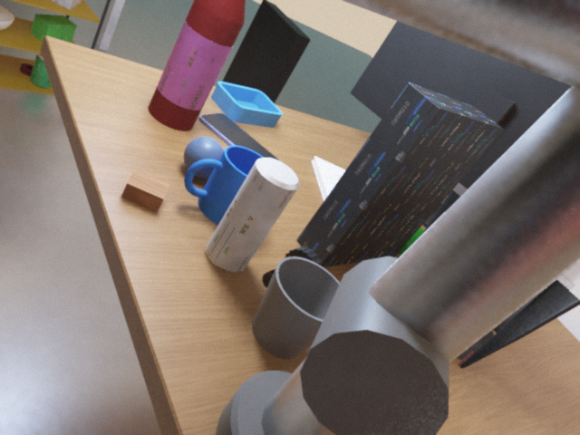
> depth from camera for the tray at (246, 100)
100.3 centimetres.
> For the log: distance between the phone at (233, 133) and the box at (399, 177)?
34.2 centimetres.
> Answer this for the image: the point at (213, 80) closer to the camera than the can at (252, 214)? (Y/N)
N.
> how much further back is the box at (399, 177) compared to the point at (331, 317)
28.7 centimetres.
